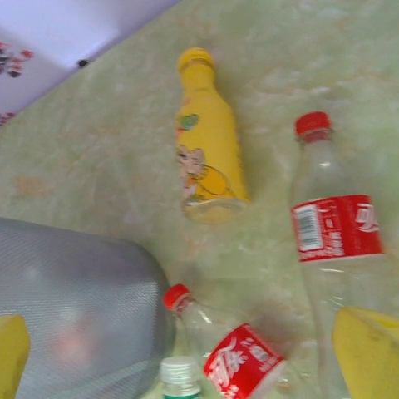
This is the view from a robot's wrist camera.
In which lateral direction, left or right, does the red-capped bottle at 333,224 sit relative to the gripper? Answer: Right.
How far to go forward till I'm level with the green-capped bottle at 178,374? Answer: 15.3 centimeters.
Lateral offset, tool tip to the yellow bottle at 208,159? Answer: 3.2 centimeters right.
Tell me whether the jaws would still fall short of the yellow bottle at 208,159 once pushed 9 centimeters along their axis. Return a boolean. Answer: True
Tool tip moves 20 centimeters along its heading. Still short of the red-capped bottle at 333,224 afterwards? Return a boolean. Answer: False
In its own camera frame, must the tool tip rise or drop to point straight at the green-capped bottle at 178,374? Answer: Down.
